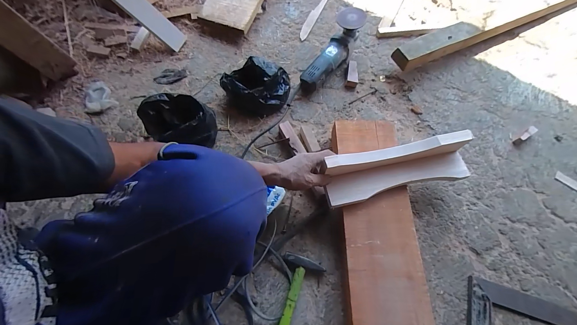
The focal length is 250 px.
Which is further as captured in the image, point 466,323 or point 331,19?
point 331,19

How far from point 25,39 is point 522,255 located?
122.4 centimetres

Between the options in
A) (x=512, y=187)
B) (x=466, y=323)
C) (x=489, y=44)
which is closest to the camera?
(x=466, y=323)

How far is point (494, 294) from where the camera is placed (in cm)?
51.9

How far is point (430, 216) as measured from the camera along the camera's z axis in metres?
0.600

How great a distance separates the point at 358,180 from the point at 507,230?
1.286 ft

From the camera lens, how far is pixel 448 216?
1.969 ft

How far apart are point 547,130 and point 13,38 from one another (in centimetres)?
135.6

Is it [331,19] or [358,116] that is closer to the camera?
[358,116]

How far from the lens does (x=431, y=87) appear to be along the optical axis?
2.494 feet

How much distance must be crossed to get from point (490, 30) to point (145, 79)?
1.076m

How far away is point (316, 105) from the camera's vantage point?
0.729 m

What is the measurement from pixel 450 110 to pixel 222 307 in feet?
2.604

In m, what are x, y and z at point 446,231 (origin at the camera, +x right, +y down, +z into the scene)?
(0.375, 0.163, 0.585)

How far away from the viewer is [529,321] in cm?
51.2

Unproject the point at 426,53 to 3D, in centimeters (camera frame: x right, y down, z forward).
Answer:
(39.9, -31.4, 71.5)

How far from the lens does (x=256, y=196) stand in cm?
23.0

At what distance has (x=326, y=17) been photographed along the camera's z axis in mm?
882

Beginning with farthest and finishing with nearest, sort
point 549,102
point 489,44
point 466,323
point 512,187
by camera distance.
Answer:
point 489,44, point 549,102, point 512,187, point 466,323

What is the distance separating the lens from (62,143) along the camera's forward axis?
24.4cm

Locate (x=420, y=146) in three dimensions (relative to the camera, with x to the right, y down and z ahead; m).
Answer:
(0.278, -0.034, 0.522)

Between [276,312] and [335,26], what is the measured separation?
0.875m

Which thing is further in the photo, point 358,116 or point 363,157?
point 358,116
